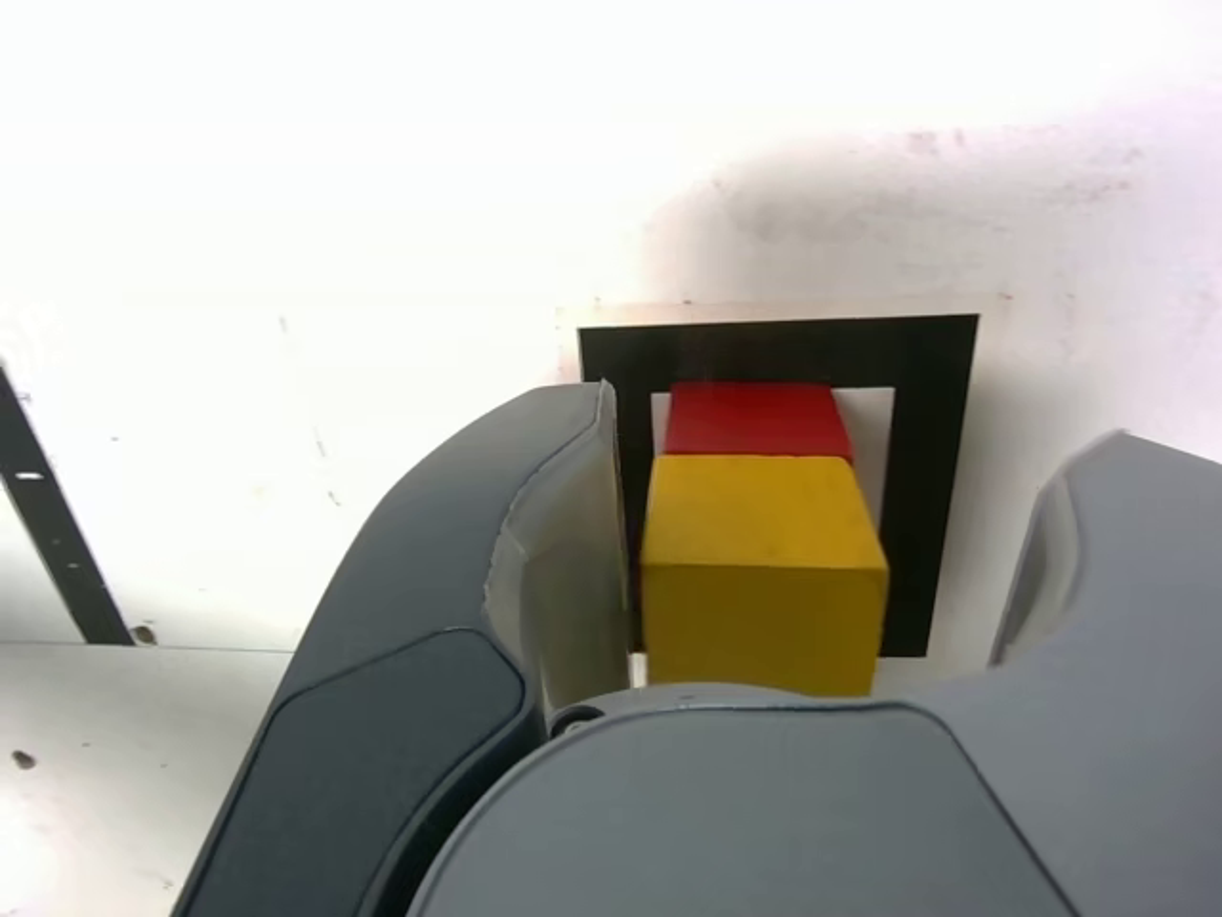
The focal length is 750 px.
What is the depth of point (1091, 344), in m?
0.176
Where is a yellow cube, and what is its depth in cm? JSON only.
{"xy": [766, 564], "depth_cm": 12.4}
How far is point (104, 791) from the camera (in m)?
0.304
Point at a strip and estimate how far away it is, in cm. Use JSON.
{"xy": [50, 509], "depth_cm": 23.8}
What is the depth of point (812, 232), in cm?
17.2
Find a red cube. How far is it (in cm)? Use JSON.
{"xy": [757, 421], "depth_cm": 17.0}
